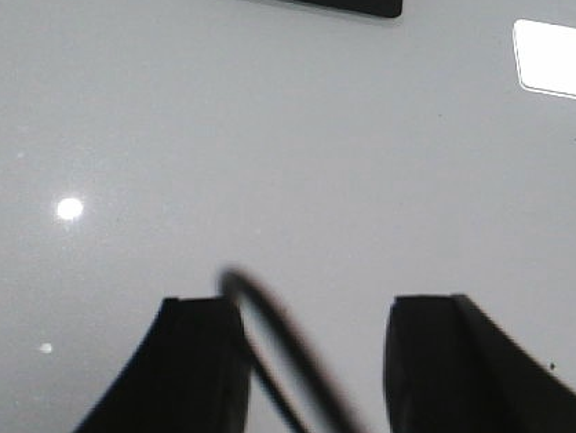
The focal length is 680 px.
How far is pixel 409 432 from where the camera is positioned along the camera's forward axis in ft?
0.299

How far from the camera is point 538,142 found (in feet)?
1.535

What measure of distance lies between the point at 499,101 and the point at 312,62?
0.138 meters

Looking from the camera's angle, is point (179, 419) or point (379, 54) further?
point (379, 54)

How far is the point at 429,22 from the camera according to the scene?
1.706ft

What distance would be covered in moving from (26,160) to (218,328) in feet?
1.123

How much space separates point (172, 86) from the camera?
0.453m

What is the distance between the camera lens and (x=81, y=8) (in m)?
0.479

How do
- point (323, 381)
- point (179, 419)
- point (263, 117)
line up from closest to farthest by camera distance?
point (179, 419), point (323, 381), point (263, 117)

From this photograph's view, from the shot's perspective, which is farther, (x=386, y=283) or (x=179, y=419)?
(x=386, y=283)

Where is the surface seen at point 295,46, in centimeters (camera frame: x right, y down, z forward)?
(0.5, -12.4, 48.7)

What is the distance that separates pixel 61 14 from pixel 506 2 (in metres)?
0.348

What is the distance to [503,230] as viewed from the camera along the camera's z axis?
16.73 inches

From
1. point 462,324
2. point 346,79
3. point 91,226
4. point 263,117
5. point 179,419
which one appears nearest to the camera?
point 179,419

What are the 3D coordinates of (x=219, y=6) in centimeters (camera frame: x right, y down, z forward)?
(-5.1, -15.7, 49.9)

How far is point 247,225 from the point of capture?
404mm

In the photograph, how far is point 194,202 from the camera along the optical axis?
407 millimetres

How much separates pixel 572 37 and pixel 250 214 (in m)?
0.312

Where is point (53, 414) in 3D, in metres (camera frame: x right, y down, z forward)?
(-0.112, 0.094, 0.337)

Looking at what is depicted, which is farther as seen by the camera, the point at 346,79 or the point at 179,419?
the point at 346,79

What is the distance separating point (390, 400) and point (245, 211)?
11.91 inches

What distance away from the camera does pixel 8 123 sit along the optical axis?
1.379 ft

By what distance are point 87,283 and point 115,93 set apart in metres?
0.136
